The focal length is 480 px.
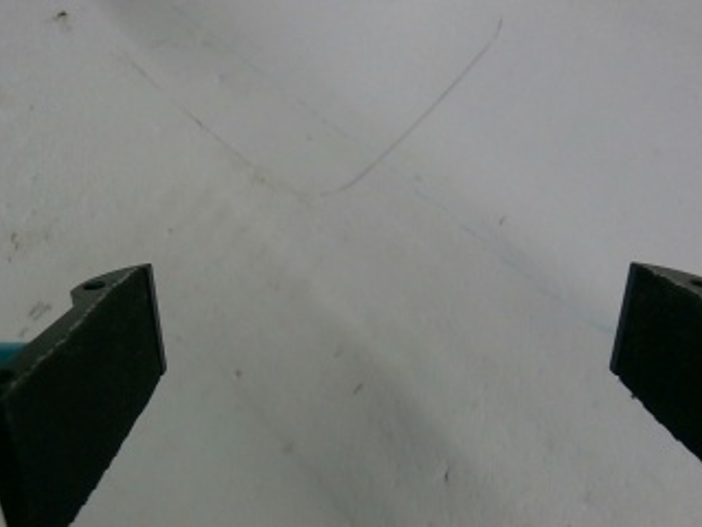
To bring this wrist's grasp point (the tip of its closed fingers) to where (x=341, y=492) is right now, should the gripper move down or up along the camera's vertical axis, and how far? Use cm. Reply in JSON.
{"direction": "down", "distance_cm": 7.3}

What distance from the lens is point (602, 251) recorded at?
19.2 centimetres

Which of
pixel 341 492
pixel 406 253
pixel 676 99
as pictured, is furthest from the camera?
pixel 676 99

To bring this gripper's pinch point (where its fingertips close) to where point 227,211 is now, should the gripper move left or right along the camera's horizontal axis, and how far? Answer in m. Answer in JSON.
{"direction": "left", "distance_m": 0.056}

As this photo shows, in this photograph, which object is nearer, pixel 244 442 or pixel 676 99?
pixel 244 442

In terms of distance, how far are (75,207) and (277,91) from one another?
99mm

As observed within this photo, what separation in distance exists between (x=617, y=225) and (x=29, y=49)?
0.890 feet

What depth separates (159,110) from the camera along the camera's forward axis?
206mm

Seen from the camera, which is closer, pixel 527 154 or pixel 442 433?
pixel 442 433

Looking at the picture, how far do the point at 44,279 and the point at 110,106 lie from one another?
0.081 metres

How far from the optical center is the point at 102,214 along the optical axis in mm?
192

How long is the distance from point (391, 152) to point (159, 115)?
103 millimetres

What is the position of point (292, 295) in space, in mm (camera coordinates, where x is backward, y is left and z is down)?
(-183, 23, 12)

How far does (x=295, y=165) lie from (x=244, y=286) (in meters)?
0.055

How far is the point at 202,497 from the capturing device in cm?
16.4

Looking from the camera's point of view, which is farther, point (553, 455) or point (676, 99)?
point (676, 99)

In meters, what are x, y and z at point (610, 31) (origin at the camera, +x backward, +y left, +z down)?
(-0.223, -0.120, -0.107)

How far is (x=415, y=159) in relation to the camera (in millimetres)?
202

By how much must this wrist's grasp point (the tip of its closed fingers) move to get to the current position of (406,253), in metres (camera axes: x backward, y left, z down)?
(-0.077, -0.017, -0.010)

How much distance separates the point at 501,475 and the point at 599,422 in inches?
1.61

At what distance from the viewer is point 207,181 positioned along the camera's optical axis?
19.6 centimetres

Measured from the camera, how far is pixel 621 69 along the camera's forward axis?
217mm

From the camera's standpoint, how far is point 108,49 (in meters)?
0.215

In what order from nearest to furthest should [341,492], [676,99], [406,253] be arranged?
[341,492], [406,253], [676,99]

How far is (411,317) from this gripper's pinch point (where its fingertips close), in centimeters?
7.4

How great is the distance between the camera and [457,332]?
0.596 feet

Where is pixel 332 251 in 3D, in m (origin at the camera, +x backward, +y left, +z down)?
(-0.189, 0.008, -0.005)
